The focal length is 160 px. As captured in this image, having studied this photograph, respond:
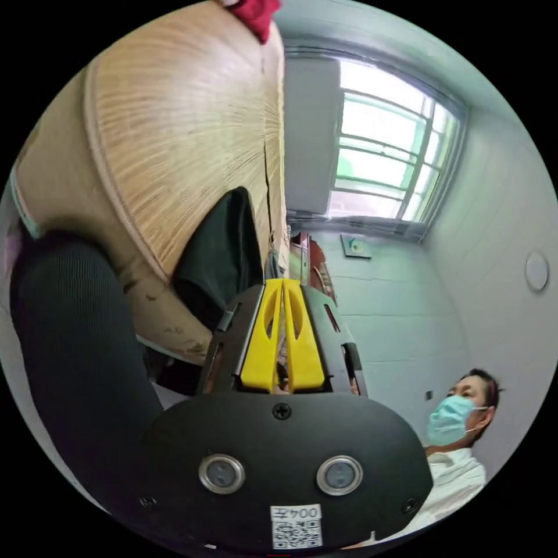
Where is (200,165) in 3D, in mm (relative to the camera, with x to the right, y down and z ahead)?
(-165, -244, 262)

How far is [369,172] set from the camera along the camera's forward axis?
2.693 meters

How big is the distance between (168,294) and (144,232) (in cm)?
11.9

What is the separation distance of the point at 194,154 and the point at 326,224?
383.2 centimetres

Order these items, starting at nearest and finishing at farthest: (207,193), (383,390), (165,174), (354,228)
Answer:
(165,174) < (207,193) < (383,390) < (354,228)

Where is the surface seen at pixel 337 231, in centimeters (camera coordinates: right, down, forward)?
(139.5, -130.2, 375.7)

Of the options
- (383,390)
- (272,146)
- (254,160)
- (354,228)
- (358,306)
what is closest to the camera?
(254,160)

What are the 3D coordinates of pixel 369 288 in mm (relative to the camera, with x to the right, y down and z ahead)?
(1663, 78, 2832)

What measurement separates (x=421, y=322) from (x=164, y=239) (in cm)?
359.1

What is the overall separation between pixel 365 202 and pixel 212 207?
399.2cm

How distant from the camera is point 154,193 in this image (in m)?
0.167

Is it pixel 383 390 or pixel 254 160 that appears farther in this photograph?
pixel 383 390

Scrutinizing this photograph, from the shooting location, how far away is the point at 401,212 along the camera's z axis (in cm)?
321.4

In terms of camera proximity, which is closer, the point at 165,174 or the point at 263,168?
the point at 165,174

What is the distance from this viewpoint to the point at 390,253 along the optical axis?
3340 millimetres

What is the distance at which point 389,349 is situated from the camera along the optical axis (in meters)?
2.172

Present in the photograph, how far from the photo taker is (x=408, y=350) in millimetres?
2102

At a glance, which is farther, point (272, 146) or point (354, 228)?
point (354, 228)

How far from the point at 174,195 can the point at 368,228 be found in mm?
4303

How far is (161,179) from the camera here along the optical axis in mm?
170

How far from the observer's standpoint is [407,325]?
7.703ft

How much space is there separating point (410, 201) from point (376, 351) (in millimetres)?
3550

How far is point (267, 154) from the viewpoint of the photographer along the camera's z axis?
34.73 inches
